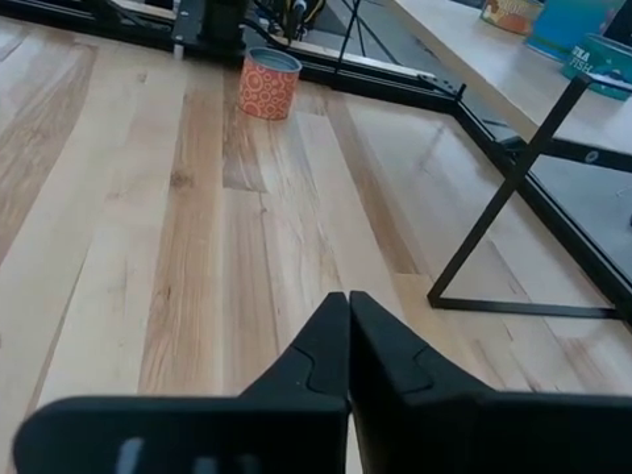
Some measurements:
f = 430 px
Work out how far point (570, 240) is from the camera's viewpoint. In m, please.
0.453 m.
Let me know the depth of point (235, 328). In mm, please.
262 mm.
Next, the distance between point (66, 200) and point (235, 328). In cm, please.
15.9 cm.
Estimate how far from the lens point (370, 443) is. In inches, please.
3.0 in.
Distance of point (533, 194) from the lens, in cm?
50.9 cm.
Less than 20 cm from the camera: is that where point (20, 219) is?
Nope.
